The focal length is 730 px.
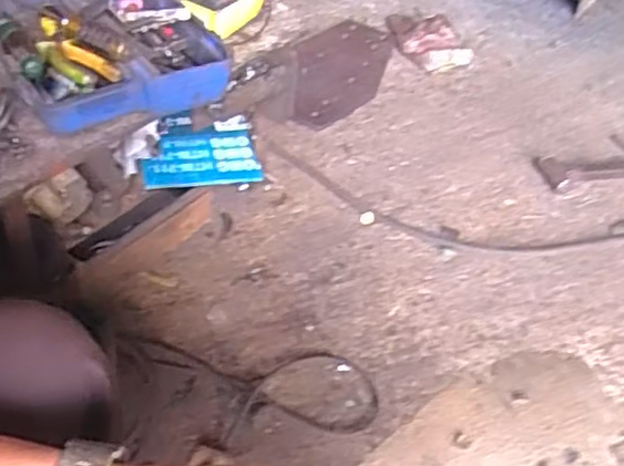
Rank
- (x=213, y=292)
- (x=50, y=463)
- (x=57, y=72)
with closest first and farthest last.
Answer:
(x=50, y=463)
(x=57, y=72)
(x=213, y=292)

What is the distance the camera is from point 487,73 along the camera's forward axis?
1.61 metres

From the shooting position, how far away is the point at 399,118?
1.45 m

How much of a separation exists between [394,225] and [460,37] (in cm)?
67.3

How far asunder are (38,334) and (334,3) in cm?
150.3

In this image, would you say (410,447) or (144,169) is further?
(144,169)

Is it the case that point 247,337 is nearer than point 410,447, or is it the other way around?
point 410,447

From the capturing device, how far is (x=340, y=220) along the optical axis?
3.968 ft

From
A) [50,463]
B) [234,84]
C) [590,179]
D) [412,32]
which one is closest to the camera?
[50,463]

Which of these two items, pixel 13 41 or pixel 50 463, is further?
pixel 13 41

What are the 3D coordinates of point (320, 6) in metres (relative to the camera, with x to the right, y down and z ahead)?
(0.022, -0.567, 1.774)

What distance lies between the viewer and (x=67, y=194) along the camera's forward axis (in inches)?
36.16

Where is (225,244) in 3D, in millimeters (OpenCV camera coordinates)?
(-136, 16, 1144)

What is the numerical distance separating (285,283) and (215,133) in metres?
0.26

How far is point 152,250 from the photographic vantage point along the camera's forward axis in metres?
1.06

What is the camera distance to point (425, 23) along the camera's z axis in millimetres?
1651

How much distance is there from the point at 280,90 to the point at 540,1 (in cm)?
116.1

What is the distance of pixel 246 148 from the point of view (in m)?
1.14

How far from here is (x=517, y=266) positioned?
1188 mm

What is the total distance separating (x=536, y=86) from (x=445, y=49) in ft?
0.72

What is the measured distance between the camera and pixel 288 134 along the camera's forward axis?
1352 mm

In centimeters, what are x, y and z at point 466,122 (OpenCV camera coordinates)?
(31.3, -22.7, 146.8)

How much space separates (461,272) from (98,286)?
0.55m
